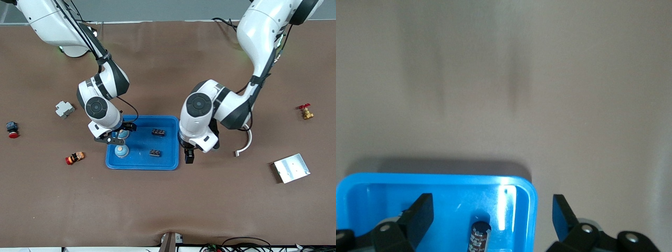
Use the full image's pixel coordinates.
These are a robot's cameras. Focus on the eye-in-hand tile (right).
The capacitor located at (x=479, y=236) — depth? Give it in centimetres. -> 28.3cm.
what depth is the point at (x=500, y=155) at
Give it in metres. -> 0.296m.
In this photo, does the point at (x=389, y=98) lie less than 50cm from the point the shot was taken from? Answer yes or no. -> Yes.
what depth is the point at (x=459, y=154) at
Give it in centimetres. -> 29.1cm.
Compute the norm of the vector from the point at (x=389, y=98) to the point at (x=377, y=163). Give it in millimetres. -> 93mm.
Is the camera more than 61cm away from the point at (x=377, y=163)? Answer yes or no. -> No.
